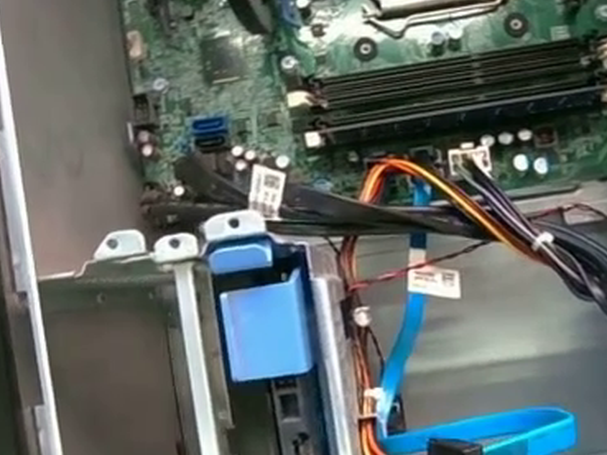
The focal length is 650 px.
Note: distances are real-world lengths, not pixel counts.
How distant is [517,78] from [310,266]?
0.576 feet

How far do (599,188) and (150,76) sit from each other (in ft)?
0.768

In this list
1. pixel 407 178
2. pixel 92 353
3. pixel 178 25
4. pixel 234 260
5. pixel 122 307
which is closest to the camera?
pixel 234 260

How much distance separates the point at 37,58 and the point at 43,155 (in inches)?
1.53

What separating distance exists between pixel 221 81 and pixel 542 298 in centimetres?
19.7

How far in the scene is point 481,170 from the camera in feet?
0.920

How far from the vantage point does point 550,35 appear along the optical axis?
319 mm

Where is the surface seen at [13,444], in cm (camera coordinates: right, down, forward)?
(-7.7, 5.8, 17.7)

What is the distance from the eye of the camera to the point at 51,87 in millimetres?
272

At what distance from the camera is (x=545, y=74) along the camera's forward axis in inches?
12.29

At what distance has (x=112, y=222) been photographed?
0.301 m

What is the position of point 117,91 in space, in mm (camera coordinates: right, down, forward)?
(-90, -66, 336)

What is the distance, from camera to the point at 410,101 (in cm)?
32.1

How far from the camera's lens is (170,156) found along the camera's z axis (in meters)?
0.340

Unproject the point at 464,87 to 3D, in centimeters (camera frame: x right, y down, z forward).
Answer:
(7.8, -6.7, 31.5)

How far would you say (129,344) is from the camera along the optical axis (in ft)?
0.978

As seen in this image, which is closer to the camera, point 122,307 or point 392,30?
point 122,307

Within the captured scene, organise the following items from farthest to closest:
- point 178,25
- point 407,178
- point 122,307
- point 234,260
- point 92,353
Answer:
1. point 178,25
2. point 407,178
3. point 122,307
4. point 92,353
5. point 234,260

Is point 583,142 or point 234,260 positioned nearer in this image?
point 234,260

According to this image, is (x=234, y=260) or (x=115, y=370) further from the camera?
(x=115, y=370)

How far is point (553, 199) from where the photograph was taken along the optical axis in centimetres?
32.2

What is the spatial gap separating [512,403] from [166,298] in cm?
18.8
